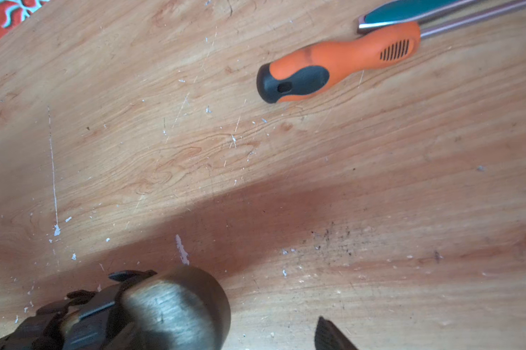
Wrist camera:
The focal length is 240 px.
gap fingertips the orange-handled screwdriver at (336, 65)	17.6 centimeters.
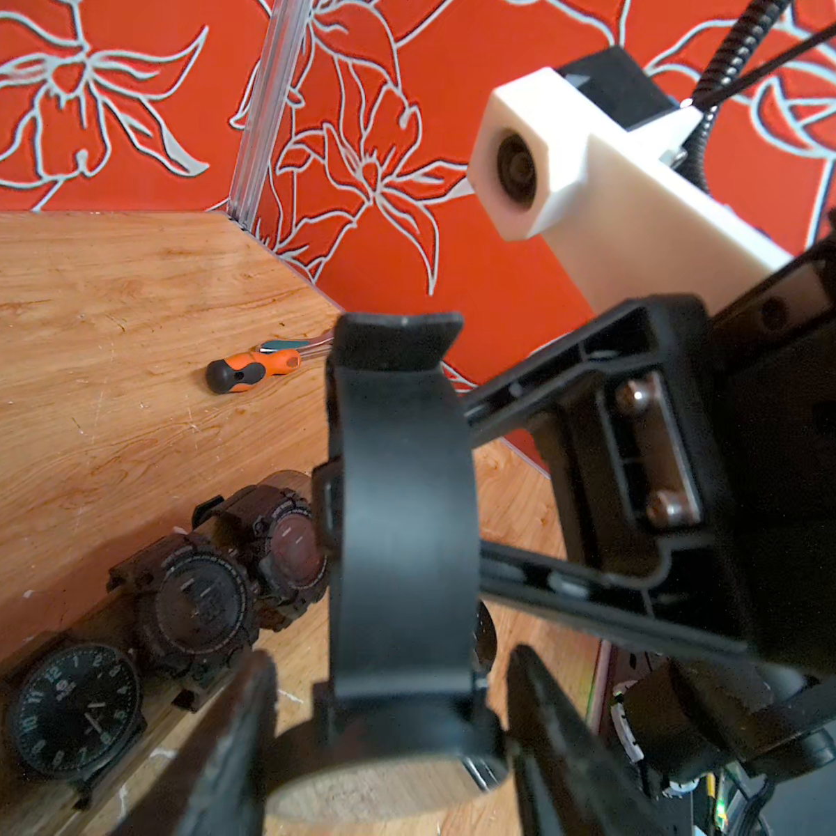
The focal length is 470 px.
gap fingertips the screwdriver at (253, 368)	36.5 centimeters.
